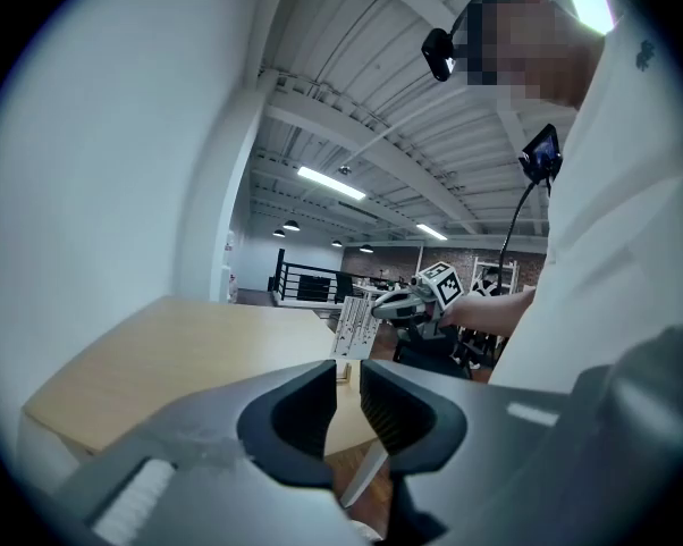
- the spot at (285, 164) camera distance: 3.07 meters
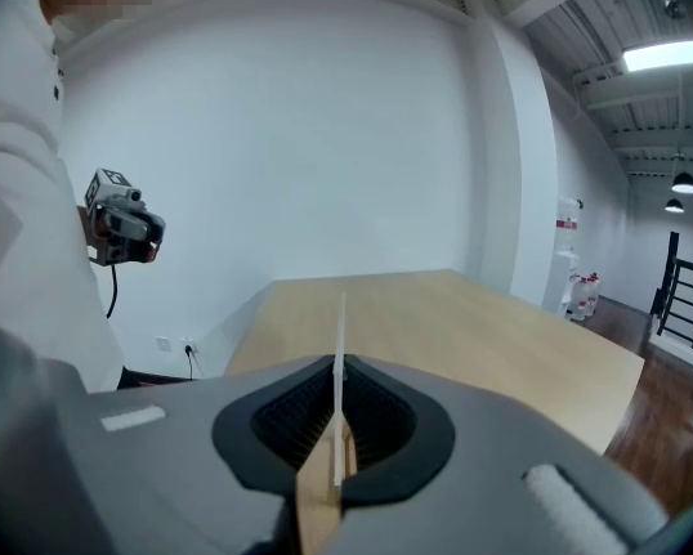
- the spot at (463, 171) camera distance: 0.96 meters
